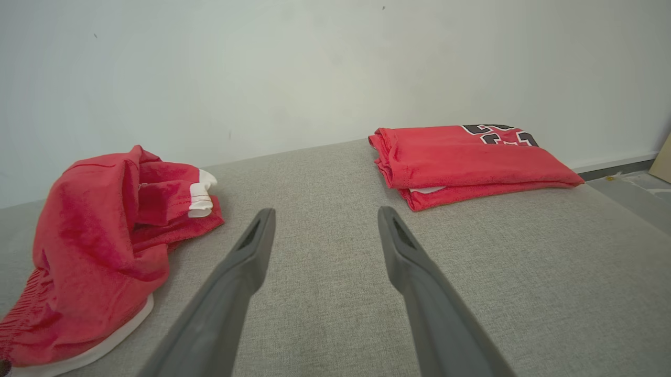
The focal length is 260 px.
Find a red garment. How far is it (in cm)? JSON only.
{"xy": [480, 160], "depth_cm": 27.8}
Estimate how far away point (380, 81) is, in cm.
58.2
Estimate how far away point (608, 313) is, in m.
0.16
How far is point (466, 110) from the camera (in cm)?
64.0
